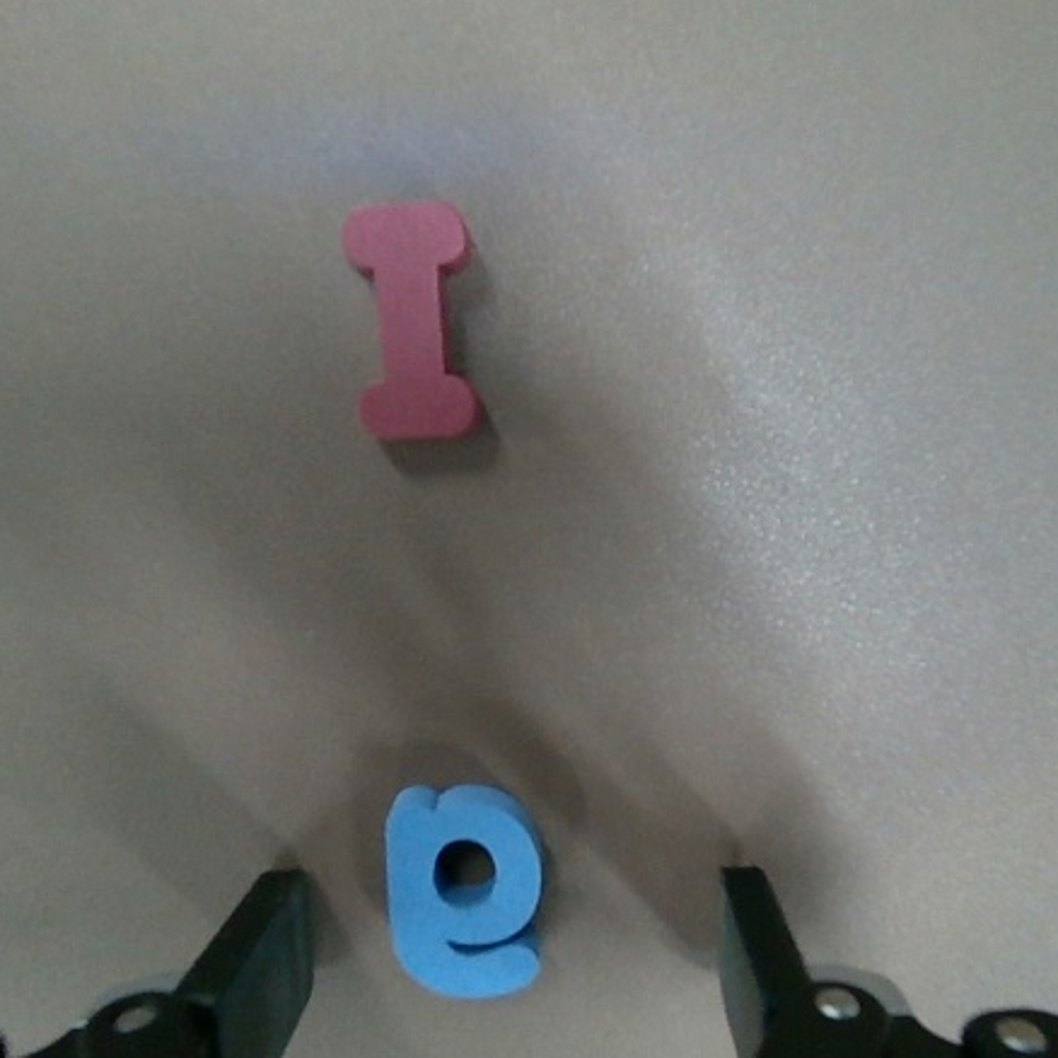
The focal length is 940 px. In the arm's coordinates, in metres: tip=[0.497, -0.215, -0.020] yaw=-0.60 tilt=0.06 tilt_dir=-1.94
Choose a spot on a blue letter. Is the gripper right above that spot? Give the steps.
Blue letter: pixel (464, 938)
Spot straight below the gripper: (514, 906)
Offset right in the image ~ -0.006 m
Offset up in the image ~ 0.007 m, ignoring height (the point only appears below the landing spot because of the viewpoint)
Image right, in the arm's axes = (cos(yaw), sin(yaw)) = (cos(-0.60), sin(-0.60)) = (0.825, -0.565)
Image up, in the arm's axes = (-sin(yaw), cos(yaw)) = (0.565, 0.825)
Move = offset right * image right + offset up * image up = -0.006 * (0.825, -0.565) + 0.007 * (0.565, 0.825) = (-0.001, 0.009) m
Goal = tip + move = (0.497, -0.215) + (-0.001, 0.009) = (0.496, -0.206) m
Length of the move = sqrt((-0.001)**2 + 0.009**2) = 0.009 m
Lined up (within 0.02 m)? 0.009 < 0.02, so yes
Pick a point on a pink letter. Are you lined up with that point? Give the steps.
Pink letter: pixel (407, 247)
Spot straight below the gripper: (514, 906)
Offset right in the image ~ -0.011 m
Offset up in the image ~ 0.109 m
Image right, in the arm's axes = (cos(yaw), sin(yaw)) = (cos(-0.60), sin(-0.60)) = (0.825, -0.565)
Image up, in the arm's axes = (-sin(yaw), cos(yaw)) = (0.565, 0.825)
Move = offset right * image right + offset up * image up = -0.011 * (0.825, -0.565) + 0.109 * (0.565, 0.825) = (0.053, 0.096) m
Goal = tip + move = (0.497, -0.215) + (0.053, 0.096) = (0.550, -0.119) m
Length of the move = sqrt(0.053**2 + 0.096**2) = 0.110 m
Lined up (within 0.02 m)? 0.110 >= 0.02, so no
